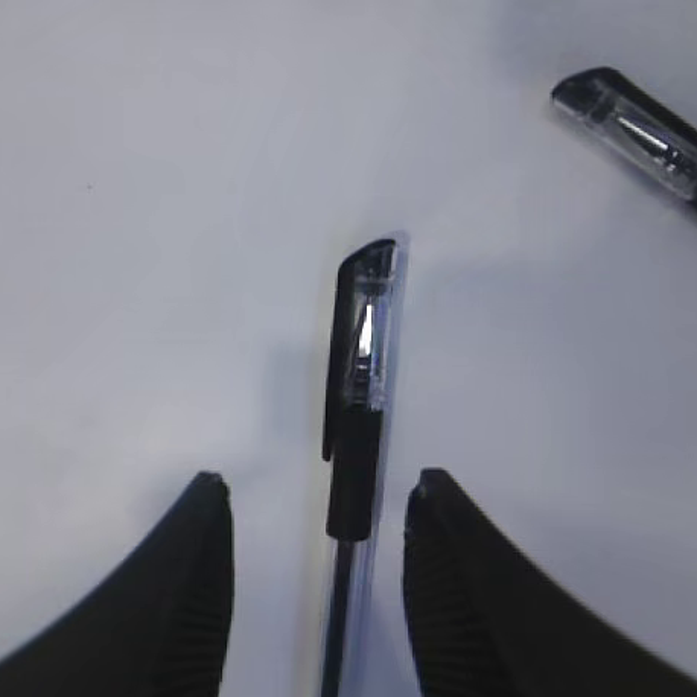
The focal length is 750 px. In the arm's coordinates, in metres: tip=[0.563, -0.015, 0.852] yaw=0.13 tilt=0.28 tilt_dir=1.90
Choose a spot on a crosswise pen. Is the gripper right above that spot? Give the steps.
Crosswise pen: at (358, 411)
Spot straight below the gripper: (322, 415)
Offset right in the image ≈ 0.008 m
Offset up in the image ≈ 0.001 m
Image right, in the arm's axes = (cos(yaw), sin(yaw)) = (cos(0.13), sin(0.13)) = (0.992, 0.130)
Image up, in the arm's axes = (-sin(yaw), cos(yaw)) = (-0.130, 0.992)
Move = offset right * image right + offset up * image up = 0.008 * (0.992, 0.130) + 0.001 * (-0.130, 0.992) = (0.008, 0.002) m
New position = tip + move = (0.563, -0.015) + (0.008, 0.002) = (0.571, -0.013) m
Length of the move = sqrt(0.008^2 + 0.002^2) = 0.008 m
Lined up (within 0.02 m)? 0.008 < 0.02, so yes
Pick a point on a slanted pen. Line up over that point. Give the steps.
Slanted pen: at (684, 154)
Spot straight below the gripper: (322, 415)
Offset right in the image ≈ 0.078 m
Offset up in the image ≈ 0.057 m
Image right, in the arm's axes = (cos(yaw), sin(yaw)) = (cos(0.13), sin(0.13)) = (0.992, 0.130)
Image up, in the arm's axes = (-sin(yaw), cos(yaw)) = (-0.130, 0.992)
Move = offset right * image right + offset up * image up = 0.078 * (0.992, 0.130) + 0.057 * (-0.130, 0.992) = (0.070, 0.067) m
New position = tip + move = (0.563, -0.015) + (0.070, 0.067) = (0.633, 0.052) m
Length of the move = sqrt(0.070^2 + 0.067^2) = 0.097 m
Already lined up (within 0.02 m)? 0.097 >= 0.02, so no
